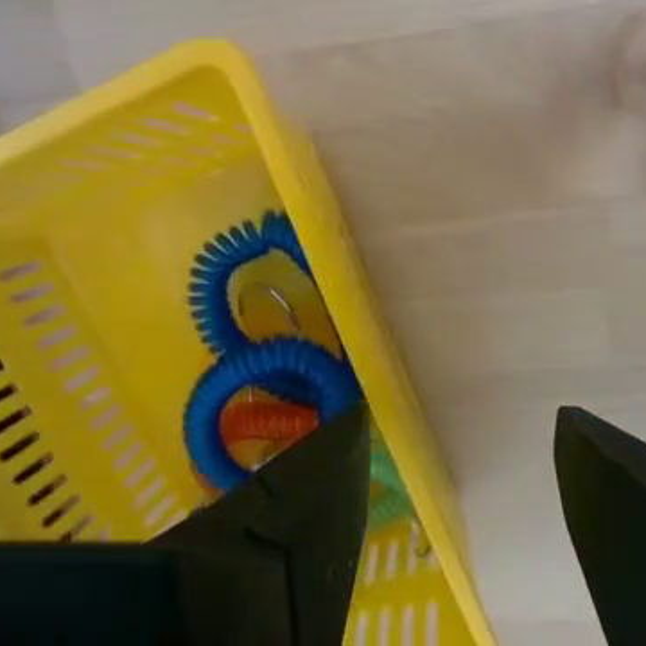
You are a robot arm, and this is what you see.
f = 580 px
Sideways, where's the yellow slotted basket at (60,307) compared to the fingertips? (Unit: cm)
left 11.9
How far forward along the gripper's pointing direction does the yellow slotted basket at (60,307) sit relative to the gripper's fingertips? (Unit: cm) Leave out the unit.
7.6
